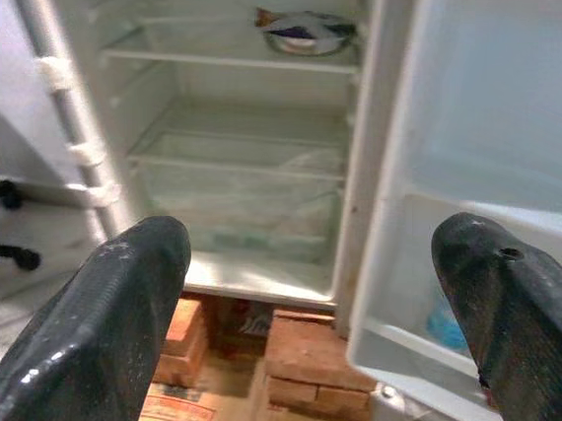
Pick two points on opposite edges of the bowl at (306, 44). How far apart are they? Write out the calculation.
True size ≈ 11.3 cm
Edge pixels: (267, 43), (346, 46)
Size in the image = √((346 − 267)² + (46 − 43)²) = 79 px
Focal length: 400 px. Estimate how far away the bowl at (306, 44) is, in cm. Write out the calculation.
Depth = focal length × true size ÷ size in the image = 400 × 11.3 ÷ 79 = 57.2 cm
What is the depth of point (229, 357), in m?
0.902
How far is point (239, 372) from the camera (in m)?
0.878
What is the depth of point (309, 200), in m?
0.712
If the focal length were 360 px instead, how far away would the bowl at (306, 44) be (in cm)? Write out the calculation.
Depth = focal length × true size ÷ size in the image = 360 × 11.3 ÷ 79 = 51.5 cm
